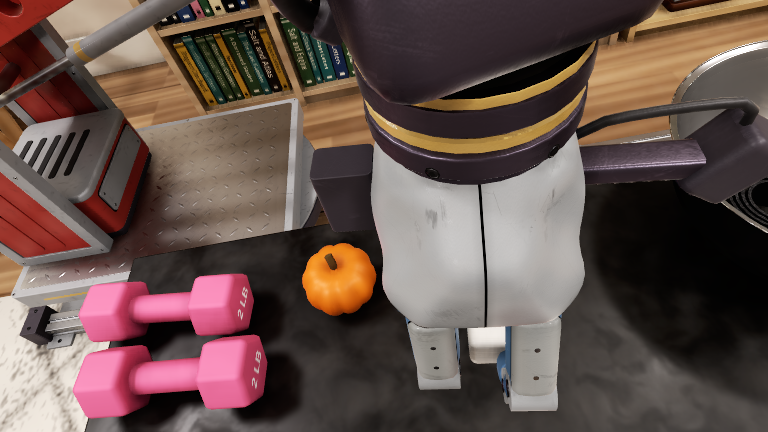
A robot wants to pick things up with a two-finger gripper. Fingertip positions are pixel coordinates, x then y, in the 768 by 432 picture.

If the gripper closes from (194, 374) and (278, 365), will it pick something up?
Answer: Yes

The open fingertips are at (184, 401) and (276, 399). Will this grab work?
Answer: Yes

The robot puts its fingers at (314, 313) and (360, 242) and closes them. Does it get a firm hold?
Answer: Yes

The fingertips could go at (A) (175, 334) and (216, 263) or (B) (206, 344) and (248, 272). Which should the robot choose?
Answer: B

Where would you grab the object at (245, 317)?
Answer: [[189, 339], [257, 275]]

